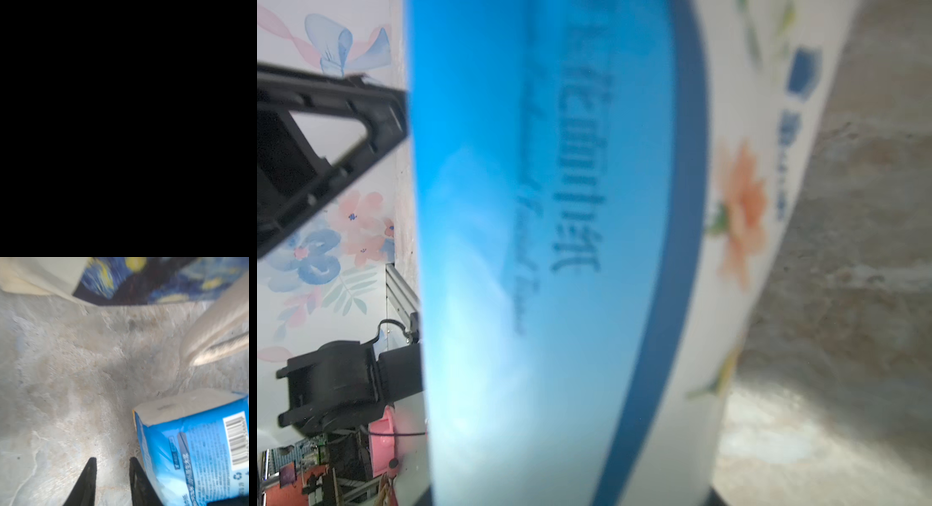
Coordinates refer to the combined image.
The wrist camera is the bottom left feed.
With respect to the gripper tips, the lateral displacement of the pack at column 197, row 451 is 6.7 cm right.
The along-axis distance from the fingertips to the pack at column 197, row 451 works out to 1.5 cm.
